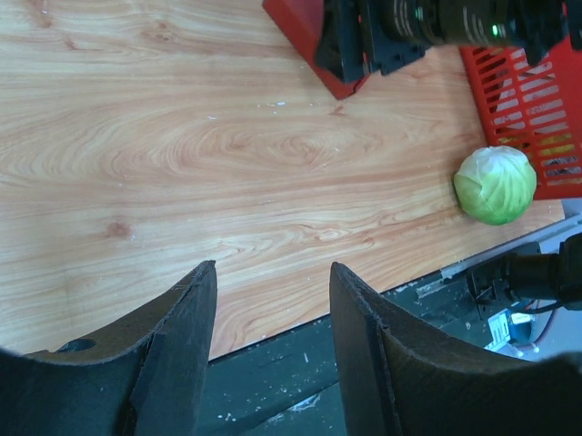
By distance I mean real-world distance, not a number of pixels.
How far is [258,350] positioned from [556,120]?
1.552ft

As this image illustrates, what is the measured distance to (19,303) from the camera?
0.243m

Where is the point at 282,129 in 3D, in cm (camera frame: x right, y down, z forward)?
(-0.9, -8.6, 38.4)

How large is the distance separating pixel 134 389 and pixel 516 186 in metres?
0.511

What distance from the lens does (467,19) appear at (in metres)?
0.242

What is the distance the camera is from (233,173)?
346mm

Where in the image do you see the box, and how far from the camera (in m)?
[295,25], 0.388 m

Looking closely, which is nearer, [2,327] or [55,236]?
[2,327]

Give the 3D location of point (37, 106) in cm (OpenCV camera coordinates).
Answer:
(-17.6, -7.7, 26.4)

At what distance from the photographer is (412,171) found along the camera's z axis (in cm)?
49.0

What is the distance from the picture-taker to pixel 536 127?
535 millimetres

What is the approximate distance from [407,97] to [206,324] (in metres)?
0.460

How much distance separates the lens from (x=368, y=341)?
88mm

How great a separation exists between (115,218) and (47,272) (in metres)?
0.058

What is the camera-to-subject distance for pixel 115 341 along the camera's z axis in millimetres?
73

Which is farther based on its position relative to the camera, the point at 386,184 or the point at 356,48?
the point at 386,184

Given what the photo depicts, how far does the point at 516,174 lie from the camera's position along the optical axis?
475mm
